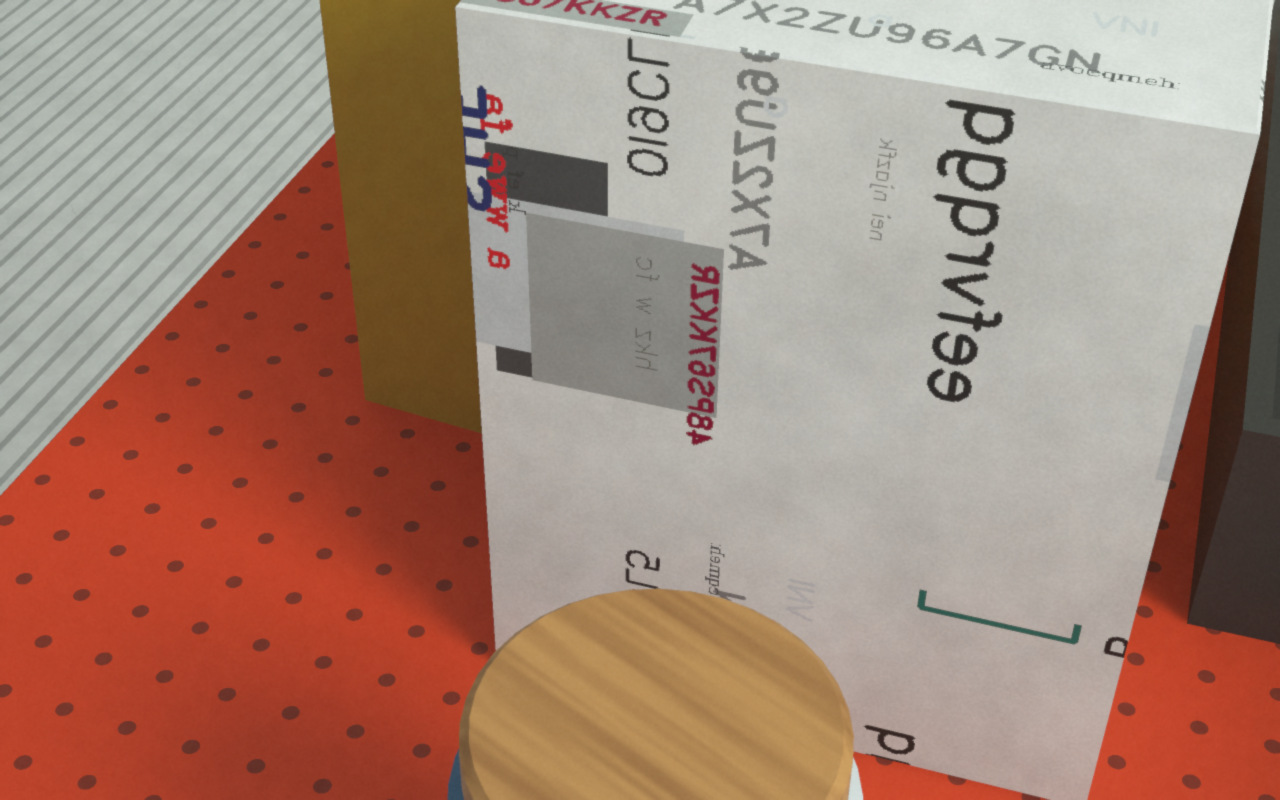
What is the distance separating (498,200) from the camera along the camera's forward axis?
41.6cm

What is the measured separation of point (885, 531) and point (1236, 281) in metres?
0.24

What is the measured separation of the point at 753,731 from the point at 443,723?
18.2 cm

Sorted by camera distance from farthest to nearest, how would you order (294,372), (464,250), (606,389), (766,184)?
(294,372), (464,250), (606,389), (766,184)

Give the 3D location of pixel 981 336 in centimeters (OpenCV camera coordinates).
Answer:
(7.5, -1.4, 39.9)

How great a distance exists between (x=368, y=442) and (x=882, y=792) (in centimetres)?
20.9

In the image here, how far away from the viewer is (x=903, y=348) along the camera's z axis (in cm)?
40.7

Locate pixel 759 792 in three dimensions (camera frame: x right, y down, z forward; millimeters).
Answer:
(22, 71, 328)

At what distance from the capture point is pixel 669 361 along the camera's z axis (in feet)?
1.41

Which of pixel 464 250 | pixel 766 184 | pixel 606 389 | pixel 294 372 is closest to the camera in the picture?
pixel 766 184

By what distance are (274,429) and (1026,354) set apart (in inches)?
11.33

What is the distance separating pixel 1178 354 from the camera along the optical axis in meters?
0.39

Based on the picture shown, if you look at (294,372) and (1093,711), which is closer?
(1093,711)

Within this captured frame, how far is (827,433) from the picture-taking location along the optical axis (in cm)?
42.9

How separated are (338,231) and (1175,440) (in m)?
0.38

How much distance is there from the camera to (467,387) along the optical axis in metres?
0.59

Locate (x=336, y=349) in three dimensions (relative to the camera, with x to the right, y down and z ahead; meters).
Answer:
(-0.106, -0.018, 0.632)

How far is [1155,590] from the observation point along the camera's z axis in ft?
1.79

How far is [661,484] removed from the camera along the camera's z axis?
0.46 m

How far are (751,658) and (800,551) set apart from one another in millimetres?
104

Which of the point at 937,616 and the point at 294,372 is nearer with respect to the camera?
the point at 937,616

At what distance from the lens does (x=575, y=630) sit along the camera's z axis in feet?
1.18
